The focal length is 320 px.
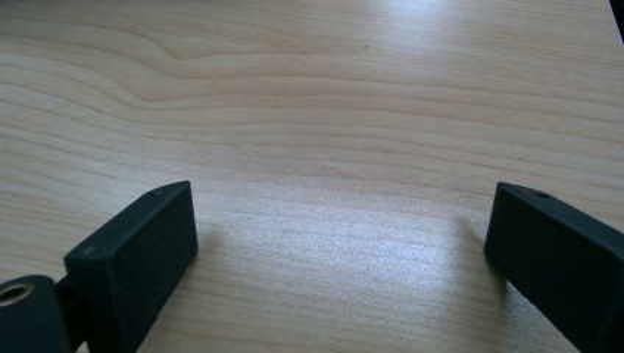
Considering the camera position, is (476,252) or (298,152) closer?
(476,252)

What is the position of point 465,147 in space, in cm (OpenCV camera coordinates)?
(5.9, -1.1, 12.1)

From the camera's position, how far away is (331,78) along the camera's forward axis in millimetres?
139

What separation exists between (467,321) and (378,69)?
0.103 metres

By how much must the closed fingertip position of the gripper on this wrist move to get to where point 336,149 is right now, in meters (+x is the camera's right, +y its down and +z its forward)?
(0.001, -0.019, 0.009)

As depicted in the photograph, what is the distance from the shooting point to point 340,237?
0.104 meters

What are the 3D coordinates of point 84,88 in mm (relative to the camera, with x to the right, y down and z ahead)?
(-99, -39, 140)

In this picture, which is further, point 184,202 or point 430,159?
point 430,159

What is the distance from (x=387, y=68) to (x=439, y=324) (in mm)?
103

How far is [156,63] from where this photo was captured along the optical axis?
146mm

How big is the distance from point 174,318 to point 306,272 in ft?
0.135

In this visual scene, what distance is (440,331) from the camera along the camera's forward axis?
0.091 metres

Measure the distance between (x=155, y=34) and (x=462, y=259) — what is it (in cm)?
16.7

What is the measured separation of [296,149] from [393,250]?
5.0 centimetres

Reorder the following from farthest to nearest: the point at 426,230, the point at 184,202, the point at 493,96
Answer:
1. the point at 493,96
2. the point at 426,230
3. the point at 184,202

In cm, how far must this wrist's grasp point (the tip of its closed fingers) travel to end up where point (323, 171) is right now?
1.2

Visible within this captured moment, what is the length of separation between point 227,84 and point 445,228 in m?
0.104

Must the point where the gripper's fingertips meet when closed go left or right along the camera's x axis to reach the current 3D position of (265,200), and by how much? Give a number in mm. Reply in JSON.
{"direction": "left", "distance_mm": 25}

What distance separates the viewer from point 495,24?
15.5 cm

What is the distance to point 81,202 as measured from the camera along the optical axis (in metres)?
0.111

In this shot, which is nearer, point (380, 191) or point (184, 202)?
point (184, 202)

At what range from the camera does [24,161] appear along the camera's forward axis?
0.122 m

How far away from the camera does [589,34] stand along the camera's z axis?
0.498 feet

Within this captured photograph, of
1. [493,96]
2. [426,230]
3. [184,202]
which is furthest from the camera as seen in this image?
[493,96]

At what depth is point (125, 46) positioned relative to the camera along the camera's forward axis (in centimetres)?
15.2

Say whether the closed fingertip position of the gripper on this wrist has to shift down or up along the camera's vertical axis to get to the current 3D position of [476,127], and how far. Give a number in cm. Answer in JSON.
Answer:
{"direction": "up", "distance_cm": 2.8}

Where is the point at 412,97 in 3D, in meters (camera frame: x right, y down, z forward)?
(0.042, -0.033, 0.133)
